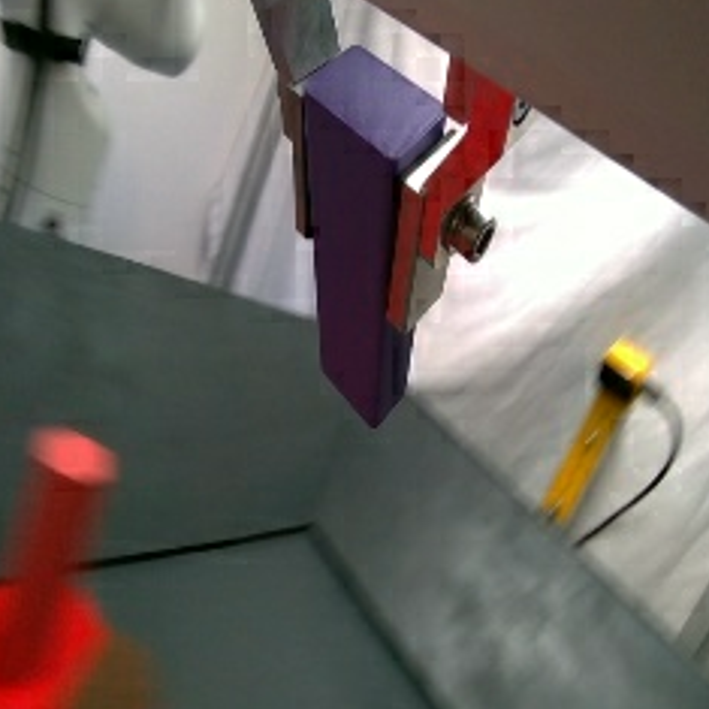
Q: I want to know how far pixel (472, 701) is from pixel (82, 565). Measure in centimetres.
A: 37.0 cm
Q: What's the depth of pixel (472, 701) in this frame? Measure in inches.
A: 18.3 in
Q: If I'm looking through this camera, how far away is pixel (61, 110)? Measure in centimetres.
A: 48.9 cm
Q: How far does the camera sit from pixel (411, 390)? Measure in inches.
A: 29.2 in
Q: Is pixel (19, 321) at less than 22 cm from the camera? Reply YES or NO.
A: NO
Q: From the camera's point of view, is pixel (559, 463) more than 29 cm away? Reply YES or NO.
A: YES
